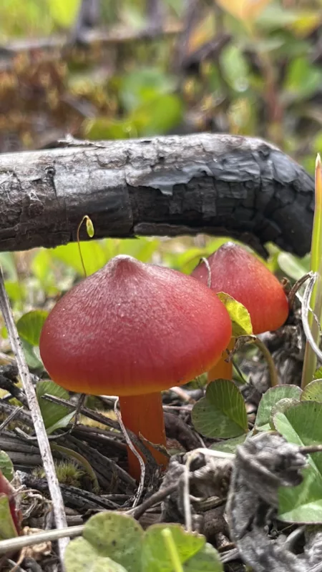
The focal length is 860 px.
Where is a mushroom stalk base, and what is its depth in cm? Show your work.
Position in the image: (144, 425)
Endpoints: (139, 478), (142, 395)
Size in pixels = √((142 − 139)² + (478 − 395)²) = 83 px
Real size ≈ 1.5 cm
Distance = focal length × real size / size in pixels = 860 × 1.5 / 83 = 15.5 cm
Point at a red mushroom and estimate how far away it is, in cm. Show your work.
Position in the image: (134, 339)
Endpoints: (44, 362), (228, 315)
Size in pixels = √((228 − 44)² + (362 − 315)²) = 190 px
Real size ≈ 3.1 cm
Distance = focal length × real size / size in pixels = 860 × 3.1 / 190 = 14.0 cm
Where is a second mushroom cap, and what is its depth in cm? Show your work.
Position in the image: (246, 285)
Endpoints: (212, 254), (285, 320)
Size in pixels = √((285 − 212)² + (320 − 254)²) = 98 px
Real size ≈ 1.9 cm
Distance = focal length × real size / size in pixels = 860 × 1.9 / 98 = 16.7 cm
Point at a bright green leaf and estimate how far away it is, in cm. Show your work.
Position in the image: (220, 411)
Endpoints: (217, 436), (226, 380)
Size in pixels = √((226 − 217)² + (436 − 380)²) = 57 px
Real size ≈ 1.0 cm
Distance = focal length × real size / size in pixels = 860 × 1.0 / 57 = 15.1 cm
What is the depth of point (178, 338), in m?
0.14
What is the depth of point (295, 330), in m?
0.18
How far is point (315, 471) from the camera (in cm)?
13.2
